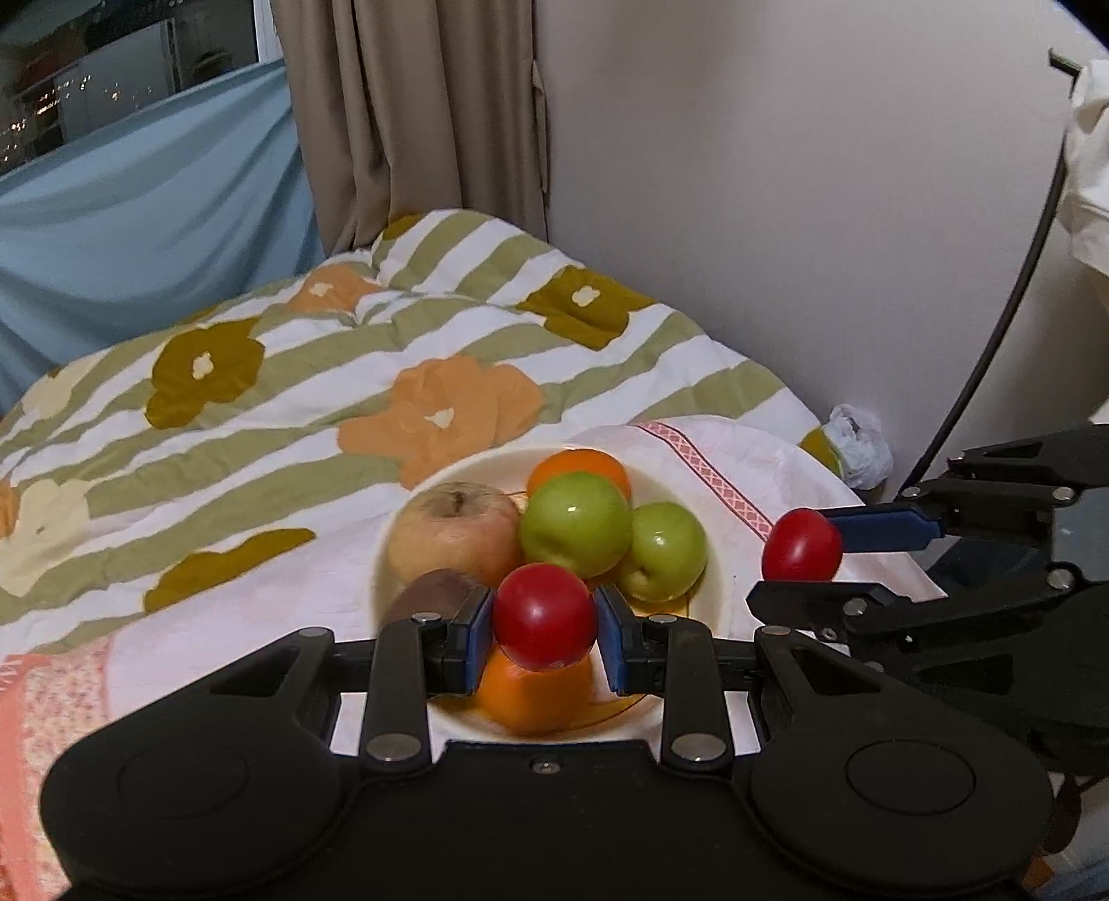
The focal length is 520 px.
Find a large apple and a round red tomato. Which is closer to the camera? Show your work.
Large apple: at (664, 561), depth ≈ 25.3 cm
Round red tomato: at (545, 614), depth ≈ 13.5 cm
Comparison: 13.5 < 25.3
Closer: round red tomato
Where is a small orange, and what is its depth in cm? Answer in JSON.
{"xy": [529, 702], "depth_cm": 21.1}
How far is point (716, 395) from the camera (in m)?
0.657
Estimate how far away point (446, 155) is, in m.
1.033
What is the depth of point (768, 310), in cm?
88.8
